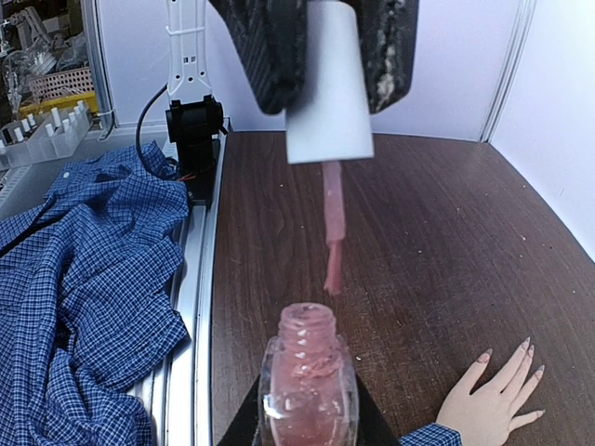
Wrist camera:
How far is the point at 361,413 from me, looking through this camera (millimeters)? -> 66
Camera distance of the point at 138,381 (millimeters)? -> 264
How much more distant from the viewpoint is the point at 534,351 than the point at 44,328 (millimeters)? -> 83
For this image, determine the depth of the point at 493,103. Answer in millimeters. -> 744
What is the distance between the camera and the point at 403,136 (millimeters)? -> 720
